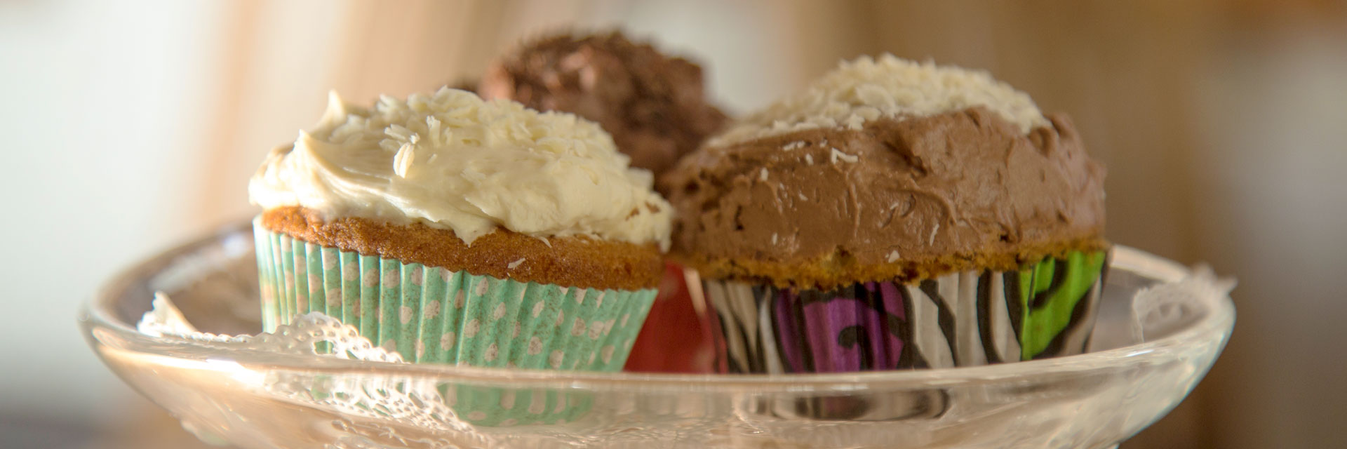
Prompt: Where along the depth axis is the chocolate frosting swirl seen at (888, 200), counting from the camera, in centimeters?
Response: 18.1 cm from the camera.

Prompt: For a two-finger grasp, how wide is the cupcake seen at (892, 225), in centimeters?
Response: The cupcake seen at (892, 225): about 7.3 cm.

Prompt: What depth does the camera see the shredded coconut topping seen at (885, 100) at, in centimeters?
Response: Close to 19.5 cm.

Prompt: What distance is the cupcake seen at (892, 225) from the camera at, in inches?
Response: Roughly 7.1 in from the viewpoint.

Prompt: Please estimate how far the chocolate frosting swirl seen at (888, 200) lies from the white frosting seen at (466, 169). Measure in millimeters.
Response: approx 68 mm

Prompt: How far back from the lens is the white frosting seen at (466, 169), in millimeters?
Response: 171 mm, roughly.

